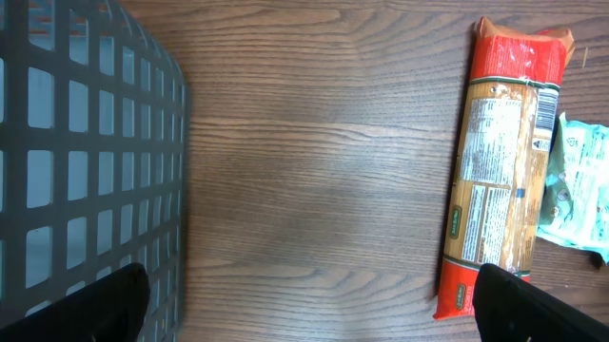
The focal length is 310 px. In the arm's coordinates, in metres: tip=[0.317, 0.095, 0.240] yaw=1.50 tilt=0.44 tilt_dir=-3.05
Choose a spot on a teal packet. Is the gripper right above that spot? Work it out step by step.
Teal packet: pixel (574, 217)
Spot straight below the gripper: (321, 198)
Error right in the image ≈ 0.242 m
Error up in the image ≈ -0.010 m
Image right, in the arm's axes = (cos(yaw), sin(yaw)) = (cos(1.50), sin(1.50)) = (0.071, 0.997)
Image up, in the arm's axes = (-sin(yaw), cos(yaw)) = (-0.997, 0.071)
Move = error right · image right + error up · image up = 0.242 · (0.071, 0.997) + (-0.010) · (-0.997, 0.071) = (0.027, 0.241) m
Goal = tip + move = (0.317, 0.095) + (0.027, 0.241) = (0.344, 0.336) m
Distance to move = √(0.027² + 0.241²) = 0.243 m
Lined up (within 0.02 m)? 0.243 ≥ 0.02, so no
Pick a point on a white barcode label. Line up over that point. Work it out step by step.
White barcode label: pixel (548, 94)
Spot straight below the gripper: (321, 198)
Error right in the image ≈ 0.214 m
Error up in the image ≈ 0.106 m
Image right, in the arm's axes = (cos(yaw), sin(yaw)) = (cos(1.50), sin(1.50)) = (0.071, 0.997)
Image up, in the arm's axes = (-sin(yaw), cos(yaw)) = (-0.997, 0.071)
Move = error right · image right + error up · image up = 0.214 · (0.071, 0.997) + 0.106 · (-0.997, 0.071) = (-0.090, 0.221) m
Goal = tip + move = (0.317, 0.095) + (-0.090, 0.221) = (0.227, 0.316) m
Distance to move = √((-0.090)² + 0.221²) = 0.239 m
Lined up to begin with (within 0.02 m)? 0.239 ≥ 0.02, so no
